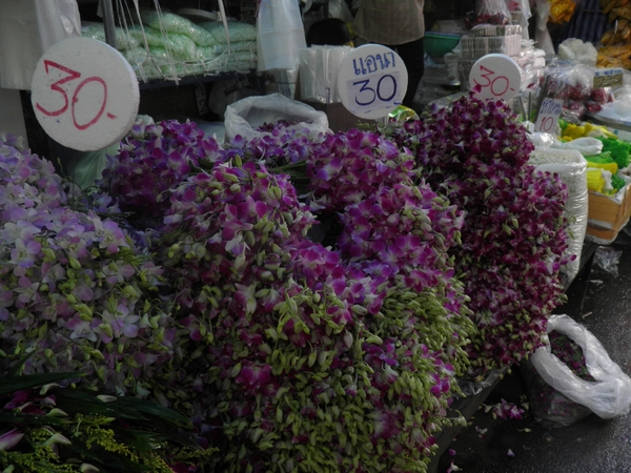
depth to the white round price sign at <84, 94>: 1.54 m
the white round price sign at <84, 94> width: 0.19 m
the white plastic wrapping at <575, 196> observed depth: 2.88 m
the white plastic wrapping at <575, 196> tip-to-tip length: 0.43 m
